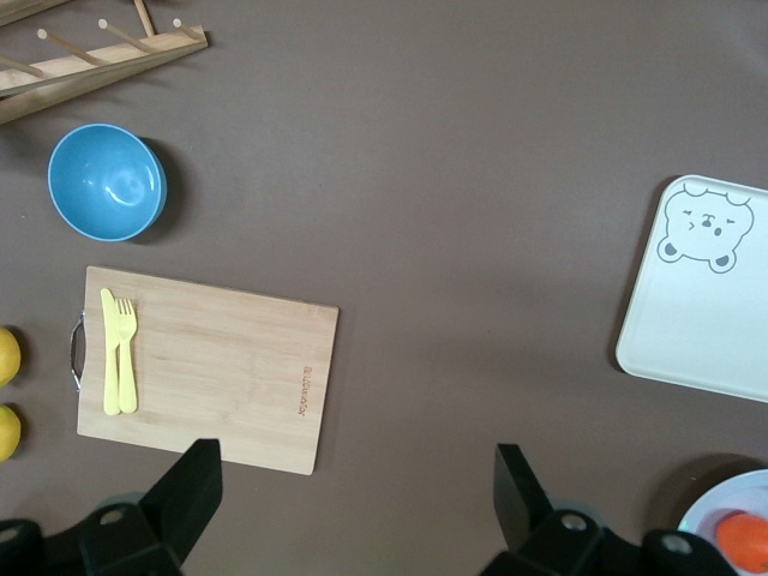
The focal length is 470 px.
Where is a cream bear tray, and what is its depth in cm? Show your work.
Position in the image: (694, 330)
Edges: (689, 385), (730, 184)
Apparent span = √((730 - 689)² + (385 - 184)²) = 205 px
Physical span ≈ 26.7 cm
Distance = focal length · physical span / apparent span = 470 · 26.7 / 205 = 61.2 cm
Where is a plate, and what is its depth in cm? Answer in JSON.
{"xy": [742, 492], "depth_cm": 64.1}
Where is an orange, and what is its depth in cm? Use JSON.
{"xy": [742, 533], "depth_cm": 62.4}
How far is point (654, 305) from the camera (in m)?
0.607
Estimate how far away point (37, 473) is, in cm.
65.8
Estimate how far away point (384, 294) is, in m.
0.612
